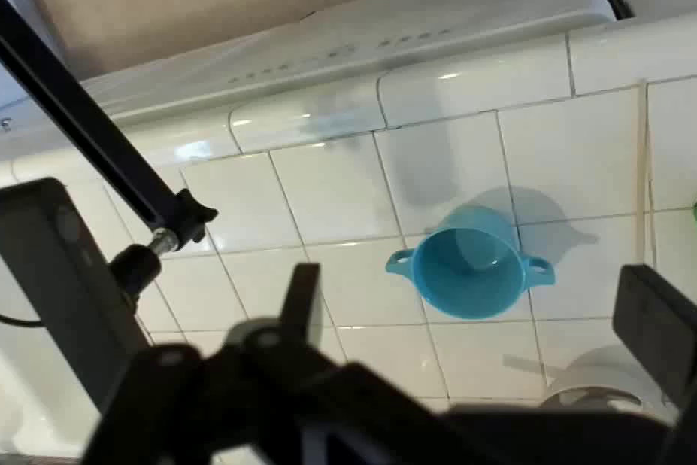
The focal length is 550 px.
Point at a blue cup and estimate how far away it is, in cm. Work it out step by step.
Location: (468, 268)
Opposite edges: (439, 226), (500, 312)
Apparent size = sqrt((500 - 439)^2 + (312 - 226)^2) = 105 px
True size: about 9.6 cm
Depth = focal length * true size / apparent size = 550 * 9.6 / 105 = 50.3 cm
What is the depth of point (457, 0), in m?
0.529
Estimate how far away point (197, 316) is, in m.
0.678
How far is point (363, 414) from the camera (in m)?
0.086
